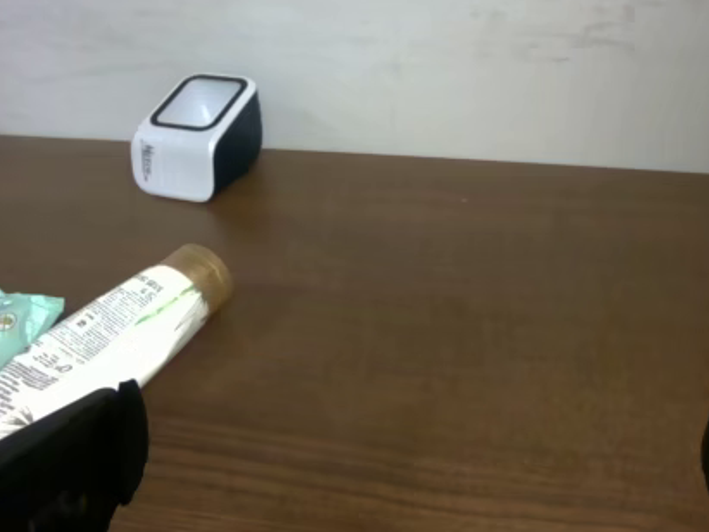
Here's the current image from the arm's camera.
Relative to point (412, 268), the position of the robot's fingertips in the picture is lower.
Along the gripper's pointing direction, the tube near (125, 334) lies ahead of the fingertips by 7.3in.
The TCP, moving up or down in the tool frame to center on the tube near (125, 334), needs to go 4.6in down.
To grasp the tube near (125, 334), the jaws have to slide left.
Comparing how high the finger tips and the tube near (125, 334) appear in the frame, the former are lower.
